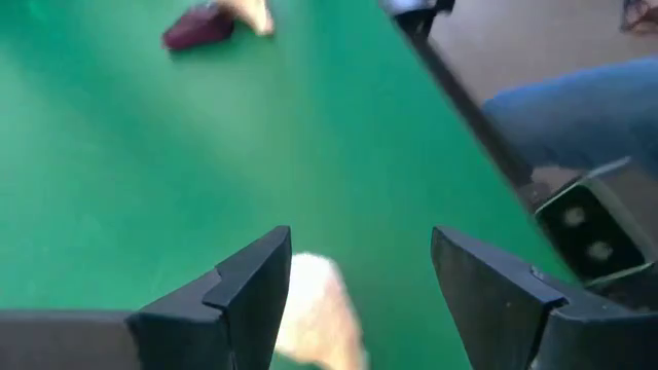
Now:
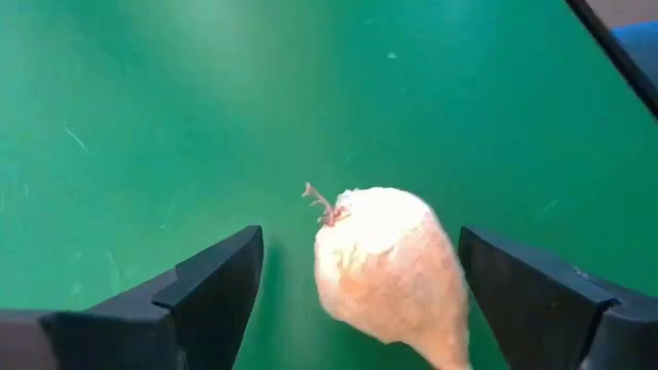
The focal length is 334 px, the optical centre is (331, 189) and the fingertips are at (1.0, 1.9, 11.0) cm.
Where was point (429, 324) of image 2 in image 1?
[326, 349]
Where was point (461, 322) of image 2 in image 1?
[354, 345]
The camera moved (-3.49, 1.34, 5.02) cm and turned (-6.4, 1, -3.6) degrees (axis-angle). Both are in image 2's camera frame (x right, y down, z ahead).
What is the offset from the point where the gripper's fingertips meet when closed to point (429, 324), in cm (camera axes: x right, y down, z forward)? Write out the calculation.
In image 1: (326, 349)
Lens distortion: small
Without the rotation = (326, 349) rotated by (6.4, -1, 3.6) degrees = (312, 305)
Parallax in x = 312 - 429 = -117 px
Pixels from centre = 312 - 331 = -19 px
Depth = (focal length * move right - pixels from centre * move ahead) / parallax = (334 * (-3.49) - (-19) * 5.02) / (-117) = (-1165.66 - (-95.38)) / (-117) = -1070.28 / (-117) = 9.1 cm
Right of the camera = (x - centre x) * depth / focal length = (429 - 331) * 9.1 / 334 = 2.7 cm
Down from the camera = (y - centre y) * depth / focal length = (324 - 189) * 9.1 / 334 = 3.7 cm
Offset = (right, down, depth) - fingertips = (2.7, 3.7, 9.1) - (1.0, 1.9, 11.0) = (1.7, 1.8, -1.9) cm
Would closing now pinch that exact spot? maybe
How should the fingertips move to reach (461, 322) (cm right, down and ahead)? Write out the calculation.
In image 1: (354, 345)
Lens distortion: small
Without the rotation = (354, 345) rotated by (6.4, -1, 3.6) degrees = (339, 302)
Parallax in x = 339 - 461 = -122 px
Pixels from centre = 339 - 331 = 8 px
Depth = (focal length * move right - pixels from centre * move ahead) / parallax = (334 * (-3.49) - 8 * 5.02) / (-122) = (-1165.66 - 40.16) / (-122) = -1205.82 / (-122) = 9.9 cm
Right of the camera = (x - centre x) * depth / focal length = (461 - 331) * 9.9 / 334 = 3.9 cm
Down from the camera = (y - centre y) * depth / focal length = (322 - 189) * 9.9 / 334 = 3.9 cm
Offset = (right, down, depth) - fingertips = (3.9, 3.9, 9.9) - (1.0, 1.9, 11.0) = (2.9, 2.0, -1.1) cm
Would closing now pinch that exact spot? maybe
